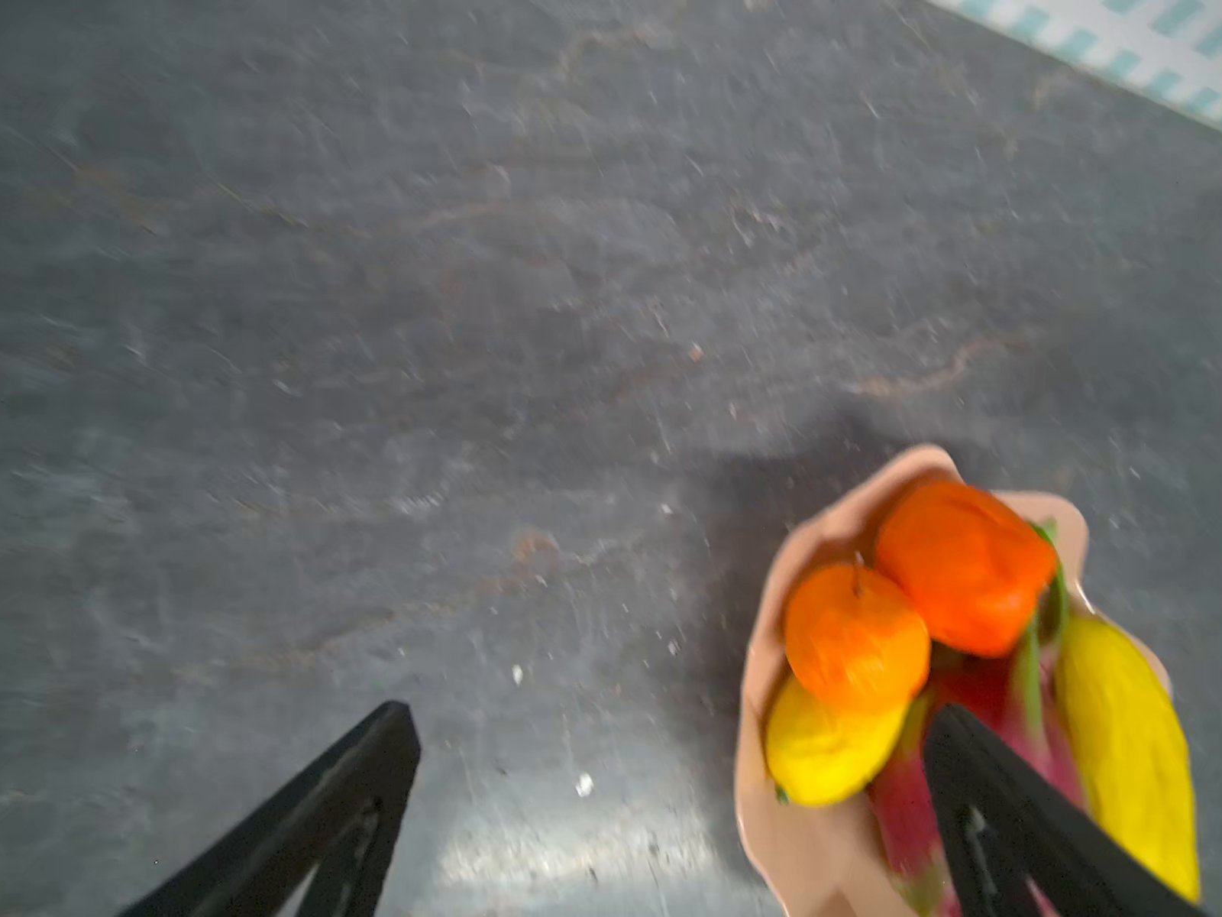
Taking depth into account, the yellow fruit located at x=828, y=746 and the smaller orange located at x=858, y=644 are 4.5 cm apart.
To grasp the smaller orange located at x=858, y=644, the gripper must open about 6.5 cm.
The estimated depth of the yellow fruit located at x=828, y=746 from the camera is 22.3 cm.
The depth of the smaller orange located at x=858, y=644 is 22.1 cm.
